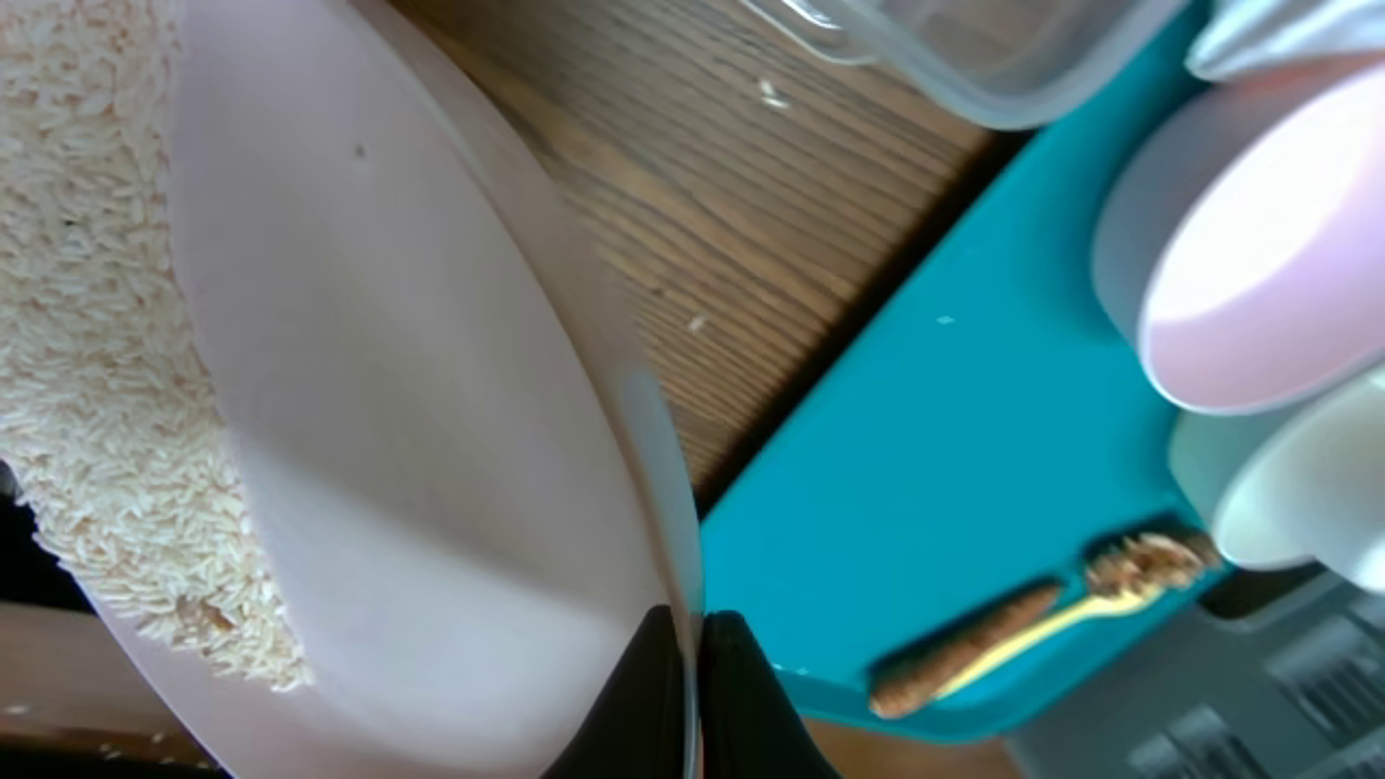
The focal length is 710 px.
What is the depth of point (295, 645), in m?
0.144
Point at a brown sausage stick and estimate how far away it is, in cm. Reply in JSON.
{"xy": [905, 684], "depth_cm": 38.3}
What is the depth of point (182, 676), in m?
0.146
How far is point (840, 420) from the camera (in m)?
0.283
